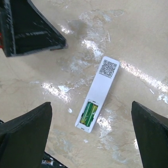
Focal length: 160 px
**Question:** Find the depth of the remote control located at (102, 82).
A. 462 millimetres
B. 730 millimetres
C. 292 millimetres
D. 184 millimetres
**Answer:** C

